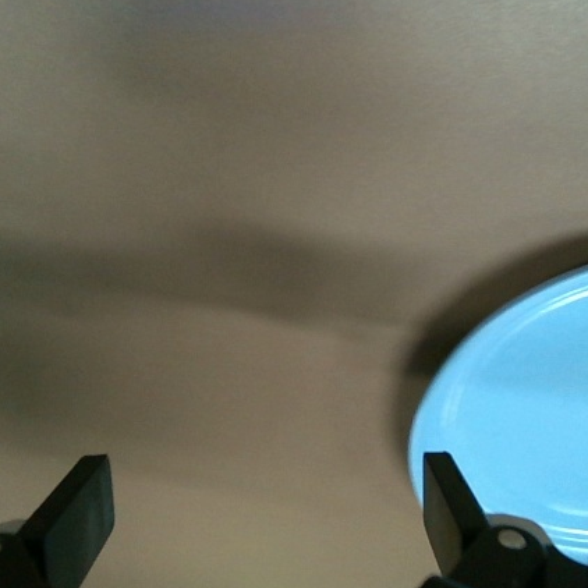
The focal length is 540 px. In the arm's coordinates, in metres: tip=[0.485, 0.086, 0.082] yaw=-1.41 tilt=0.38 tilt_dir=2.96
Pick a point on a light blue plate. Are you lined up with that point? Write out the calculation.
Light blue plate: pixel (587, 413)
Where the gripper would land: (302, 312)
Offset right in the picture ~ 0.131 m
Offset up in the picture ~ -0.044 m
Picture right, in the arm's axes = (cos(yaw), sin(yaw)) = (cos(-1.41), sin(-1.41)) = (0.160, -0.987)
Picture up, in the arm's axes = (-sin(yaw), cos(yaw)) = (0.987, 0.160)
Move = offset right * picture right + offset up * picture up = 0.131 * (0.160, -0.987) + (-0.044) * (0.987, 0.160) = (-0.022, -0.136) m
Target = tip + move = (0.485, 0.086) + (-0.022, -0.136) = (0.463, -0.050) m
Distance to move = sqrt((-0.022)**2 + (-0.136)**2) = 0.138 m
Lined up (within 0.02 m)? 0.138 >= 0.02, so no
